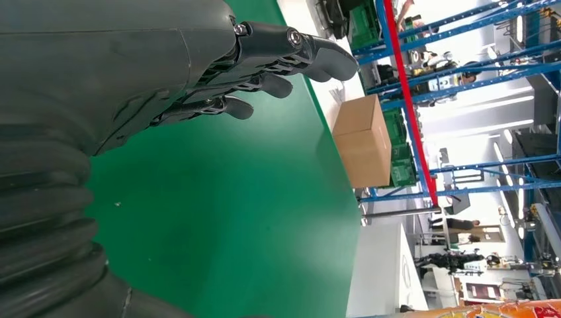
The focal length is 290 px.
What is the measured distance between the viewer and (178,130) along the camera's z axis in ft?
1.09
